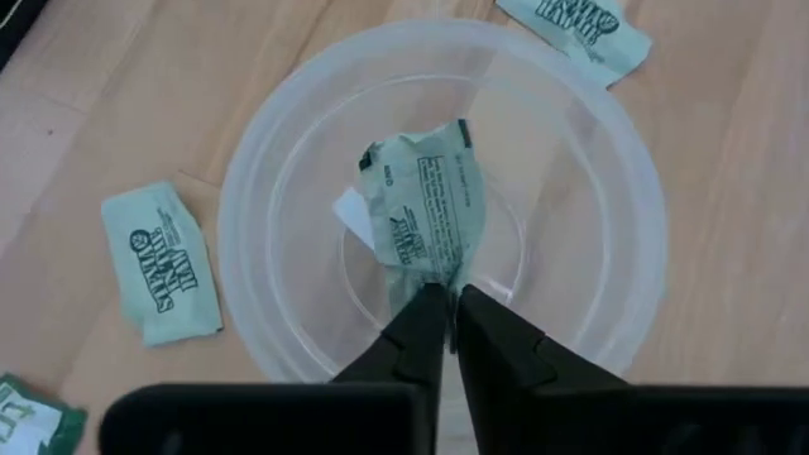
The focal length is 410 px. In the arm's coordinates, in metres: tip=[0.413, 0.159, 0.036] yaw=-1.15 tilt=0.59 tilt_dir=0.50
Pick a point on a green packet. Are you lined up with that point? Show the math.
Green packet: at (41, 422)
Spot straight below the gripper: (442, 306)
Gap right in the picture ≈ -0.138 m
Gap up in the picture ≈ -0.039 m
Picture right, in the arm's axes = (cos(yaw), sin(yaw)) = (cos(-1.15), sin(-1.15)) = (0.408, -0.913)
Picture up, in the arm's axes = (-sin(yaw), cos(yaw)) = (0.913, 0.408)
Move = gap right × picture right + gap up × picture up = -0.138 × (0.408, -0.913) + (-0.039) × (0.913, 0.408) = (-0.092, 0.110) m
Goal = tip + move = (0.413, 0.159) + (-0.092, 0.110) = (0.321, 0.269) m
Distance to move = √((-0.092)² + 0.110²) = 0.143 m
Lined up (within 0.02 m)? 0.143 ≥ 0.02, so no
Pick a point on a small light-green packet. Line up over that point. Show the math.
Small light-green packet: at (583, 25)
Spot straight below the gripper: (442, 306)
Gap right in the picture ≈ 0.057 m
Gap up in the picture ≈ 0.108 m
Picture right, in the arm's axes = (cos(yaw), sin(yaw)) = (cos(-1.15), sin(-1.15)) = (0.408, -0.913)
Picture up, in the arm's axes = (-sin(yaw), cos(yaw)) = (0.913, 0.408)
Move = gap right × picture right + gap up × picture up = 0.057 × (0.408, -0.913) + 0.108 × (0.913, 0.408) = (0.122, -0.008) m
Goal = tip + move = (0.413, 0.159) + (0.122, -0.008) = (0.535, 0.151) m
Distance to move = √(0.122² + (-0.008)²) = 0.122 m
Already lined up (within 0.02 m)? 0.122 ≥ 0.02, so no
